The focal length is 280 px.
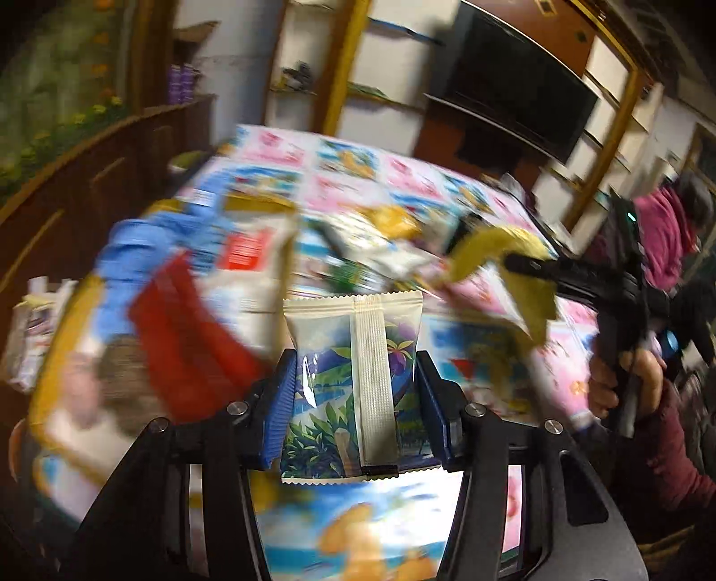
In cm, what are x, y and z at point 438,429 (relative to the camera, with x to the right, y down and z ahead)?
(2.6, 4.2, 7.4)

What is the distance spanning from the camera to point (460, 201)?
553mm

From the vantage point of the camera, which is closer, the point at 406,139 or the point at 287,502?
the point at 287,502

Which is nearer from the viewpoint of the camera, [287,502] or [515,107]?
[287,502]

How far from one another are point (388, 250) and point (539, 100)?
181.3 centimetres

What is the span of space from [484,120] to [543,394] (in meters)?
1.638

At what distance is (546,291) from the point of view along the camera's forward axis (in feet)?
0.743

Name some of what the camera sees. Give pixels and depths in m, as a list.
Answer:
- small sachet (354, 380): 0.101 m

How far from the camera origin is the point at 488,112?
4.066ft

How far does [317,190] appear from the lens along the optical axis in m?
0.424

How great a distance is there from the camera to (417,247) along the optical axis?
14.57 inches

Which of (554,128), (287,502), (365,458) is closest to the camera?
(365,458)

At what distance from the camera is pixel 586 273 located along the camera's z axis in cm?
16.6

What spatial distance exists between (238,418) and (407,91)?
1760mm

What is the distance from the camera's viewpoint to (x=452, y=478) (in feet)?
0.547

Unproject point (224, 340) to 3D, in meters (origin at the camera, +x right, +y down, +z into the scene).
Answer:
(-0.079, 0.029, 0.153)

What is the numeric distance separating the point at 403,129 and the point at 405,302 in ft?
5.609

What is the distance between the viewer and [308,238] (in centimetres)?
32.9
